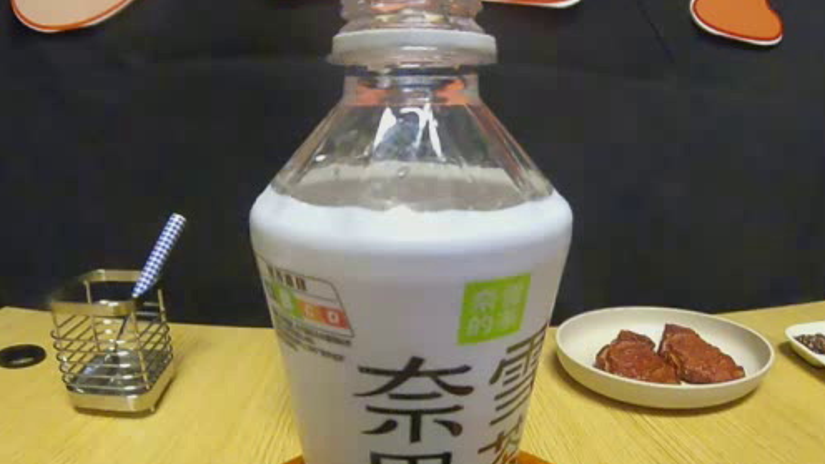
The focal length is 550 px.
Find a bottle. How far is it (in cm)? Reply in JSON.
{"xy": [408, 215], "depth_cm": 7.8}
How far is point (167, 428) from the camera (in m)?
0.31
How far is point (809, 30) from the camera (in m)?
0.57
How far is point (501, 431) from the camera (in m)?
0.10
